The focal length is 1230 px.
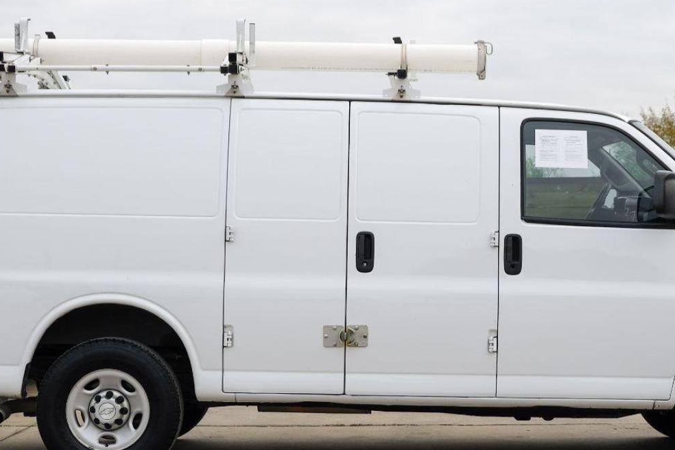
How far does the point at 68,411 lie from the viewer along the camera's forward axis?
711 centimetres

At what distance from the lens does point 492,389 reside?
7042mm

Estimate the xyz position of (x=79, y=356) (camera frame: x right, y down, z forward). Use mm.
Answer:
(-1470, 749, 7089)

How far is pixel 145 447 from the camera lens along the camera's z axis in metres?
7.08

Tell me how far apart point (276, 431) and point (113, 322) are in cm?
227

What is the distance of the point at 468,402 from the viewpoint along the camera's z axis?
7071 millimetres

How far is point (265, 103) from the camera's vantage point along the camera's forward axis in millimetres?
7243

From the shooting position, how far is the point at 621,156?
7.19m

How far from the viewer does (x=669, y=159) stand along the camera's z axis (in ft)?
23.5

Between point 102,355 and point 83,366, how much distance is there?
0.13 meters

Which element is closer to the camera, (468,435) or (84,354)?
(84,354)

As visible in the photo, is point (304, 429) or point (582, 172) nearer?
point (582, 172)

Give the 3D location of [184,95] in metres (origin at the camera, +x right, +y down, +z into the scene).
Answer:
(-0.89, -0.76, 7.29)

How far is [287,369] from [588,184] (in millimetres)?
2050

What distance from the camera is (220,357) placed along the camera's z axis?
7.11 meters

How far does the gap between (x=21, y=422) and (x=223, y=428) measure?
1.68 metres

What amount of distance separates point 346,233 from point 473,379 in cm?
111

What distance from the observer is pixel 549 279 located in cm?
704

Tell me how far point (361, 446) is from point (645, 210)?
105 inches

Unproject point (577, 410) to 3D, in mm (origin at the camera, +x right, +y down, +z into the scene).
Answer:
(1423, 1098, 7222)

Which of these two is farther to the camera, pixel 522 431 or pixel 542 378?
pixel 522 431
